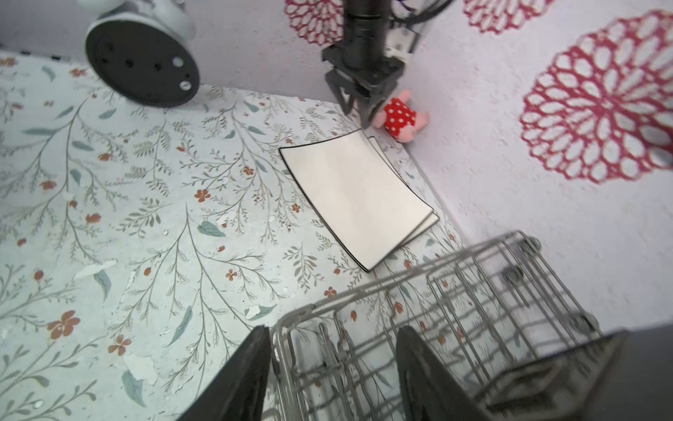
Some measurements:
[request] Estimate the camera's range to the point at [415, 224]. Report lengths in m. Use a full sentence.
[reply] From the viewpoint of this photo, the point at [415, 224] is 0.406 metres away.
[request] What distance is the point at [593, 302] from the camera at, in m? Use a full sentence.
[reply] The point at [593, 302] sits 0.371 metres from the camera.
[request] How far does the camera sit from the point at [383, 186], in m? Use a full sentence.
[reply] The point at [383, 186] has a depth from the camera of 0.438 metres.
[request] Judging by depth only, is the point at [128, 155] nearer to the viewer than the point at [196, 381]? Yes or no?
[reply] No
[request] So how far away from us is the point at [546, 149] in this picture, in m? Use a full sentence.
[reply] The point at [546, 149] has a depth from the camera of 0.401 metres.
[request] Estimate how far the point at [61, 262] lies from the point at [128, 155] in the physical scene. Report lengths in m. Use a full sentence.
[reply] The point at [61, 262] lies at a distance from the point at [128, 155] of about 0.136 metres.
